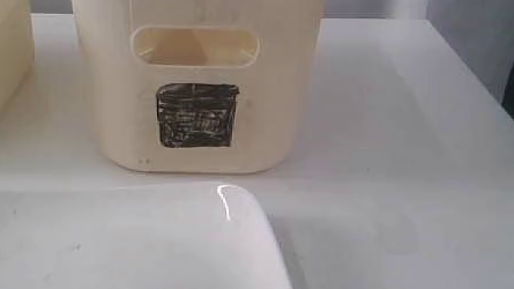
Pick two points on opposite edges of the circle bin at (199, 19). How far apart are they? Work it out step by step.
True span ≈ 15.3 cm
Edges: (82, 50), (313, 50)
Span in the image = 313 − 82 = 231 px
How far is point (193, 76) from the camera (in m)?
0.373
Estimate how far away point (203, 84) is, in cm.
37.7
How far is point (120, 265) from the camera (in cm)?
36.5
